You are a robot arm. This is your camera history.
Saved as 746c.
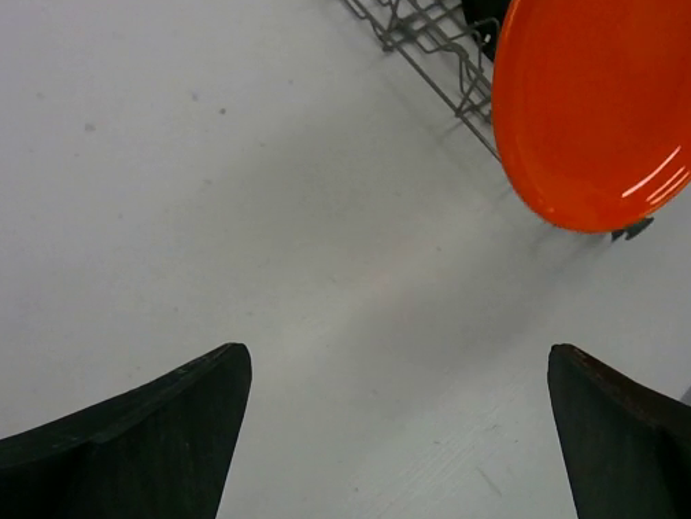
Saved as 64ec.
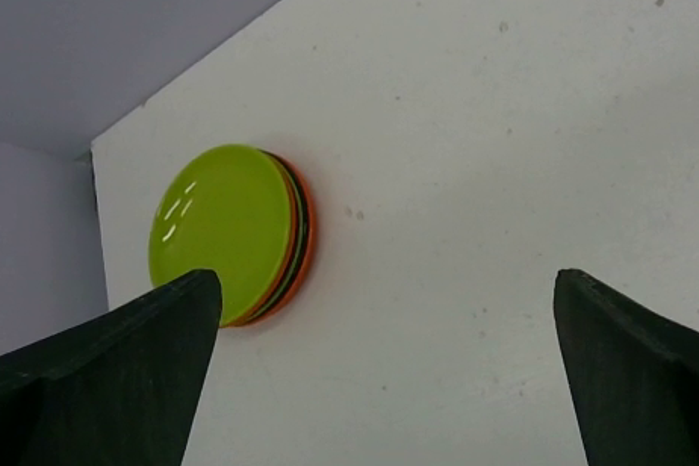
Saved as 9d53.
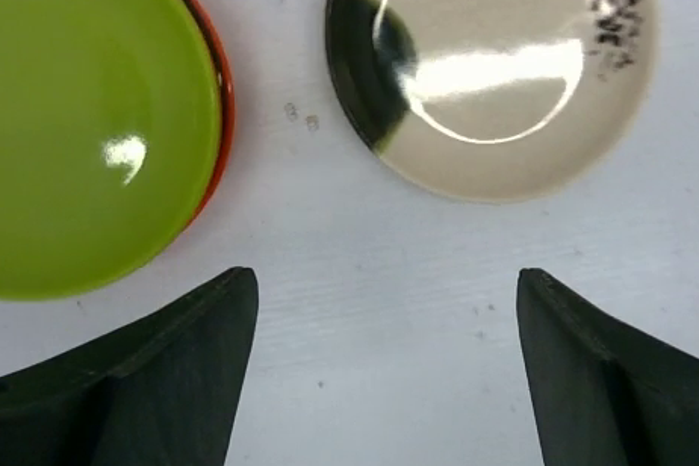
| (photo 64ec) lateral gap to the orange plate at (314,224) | 6.9 centimetres to the left |
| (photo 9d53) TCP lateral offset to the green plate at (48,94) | 14.6 centimetres to the left |
